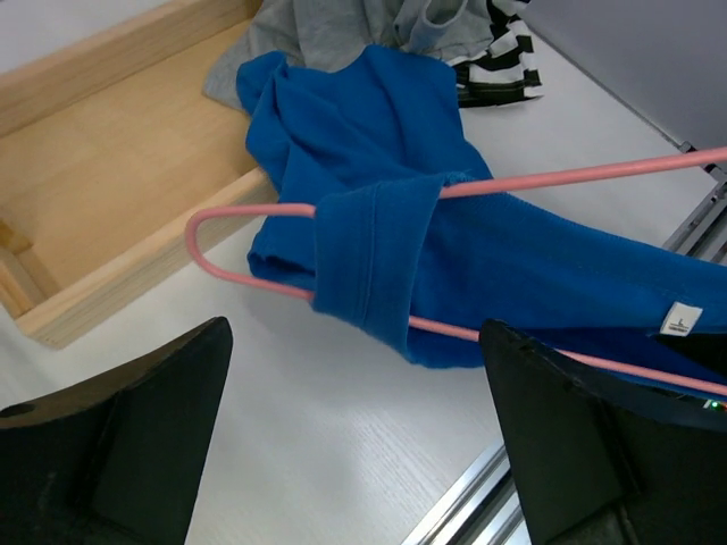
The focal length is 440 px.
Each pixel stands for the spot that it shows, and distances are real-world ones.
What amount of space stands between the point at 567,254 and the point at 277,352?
0.905ft

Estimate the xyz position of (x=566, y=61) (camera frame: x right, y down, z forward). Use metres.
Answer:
(0.263, -0.282, 0.574)

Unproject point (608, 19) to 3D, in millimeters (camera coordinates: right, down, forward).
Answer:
(325, -344, 586)

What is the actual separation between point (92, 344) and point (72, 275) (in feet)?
0.219

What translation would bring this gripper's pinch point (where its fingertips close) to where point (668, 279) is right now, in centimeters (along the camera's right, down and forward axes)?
(12.3, -1.8, 2.5)

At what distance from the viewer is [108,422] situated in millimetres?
80

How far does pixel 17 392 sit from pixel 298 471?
235 mm

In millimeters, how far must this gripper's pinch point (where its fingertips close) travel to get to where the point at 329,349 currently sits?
253

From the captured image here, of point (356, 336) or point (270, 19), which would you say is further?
point (270, 19)

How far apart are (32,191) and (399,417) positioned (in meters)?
0.399

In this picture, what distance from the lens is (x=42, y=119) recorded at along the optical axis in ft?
1.448

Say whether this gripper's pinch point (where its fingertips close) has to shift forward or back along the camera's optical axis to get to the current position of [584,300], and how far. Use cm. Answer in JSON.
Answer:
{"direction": "forward", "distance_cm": 3.5}

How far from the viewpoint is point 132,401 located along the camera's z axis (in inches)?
3.44

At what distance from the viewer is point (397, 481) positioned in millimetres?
362

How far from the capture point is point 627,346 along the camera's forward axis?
0.678 feet

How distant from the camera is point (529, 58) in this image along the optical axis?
1.605 ft

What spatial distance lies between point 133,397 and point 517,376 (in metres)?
0.095

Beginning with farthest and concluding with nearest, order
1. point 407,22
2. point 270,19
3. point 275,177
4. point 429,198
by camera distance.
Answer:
point 270,19, point 407,22, point 275,177, point 429,198

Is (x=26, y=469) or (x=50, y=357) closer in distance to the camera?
(x=26, y=469)

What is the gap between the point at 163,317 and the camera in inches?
15.27

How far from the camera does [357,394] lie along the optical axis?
0.384m

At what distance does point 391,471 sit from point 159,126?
405 mm

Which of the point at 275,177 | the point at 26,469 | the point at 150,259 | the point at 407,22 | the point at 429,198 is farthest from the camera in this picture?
the point at 407,22

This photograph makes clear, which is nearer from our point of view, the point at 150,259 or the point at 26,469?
the point at 26,469

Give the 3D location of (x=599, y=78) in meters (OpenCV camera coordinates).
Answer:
(0.306, -0.258, 0.572)

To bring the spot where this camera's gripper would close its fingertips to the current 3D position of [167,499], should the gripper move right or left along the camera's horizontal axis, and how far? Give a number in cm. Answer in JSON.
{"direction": "left", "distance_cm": 4.5}

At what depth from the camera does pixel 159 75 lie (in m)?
0.480
